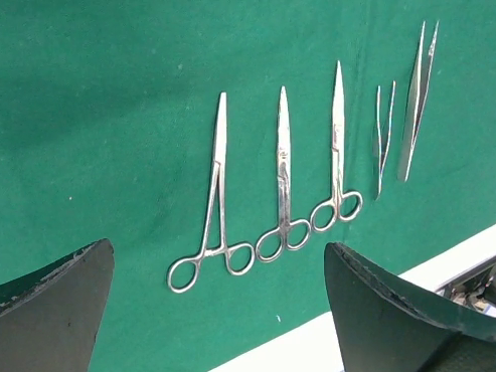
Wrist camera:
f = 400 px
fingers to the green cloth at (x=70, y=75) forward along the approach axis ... 85 mm
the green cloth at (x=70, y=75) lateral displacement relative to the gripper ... Left: 75 mm
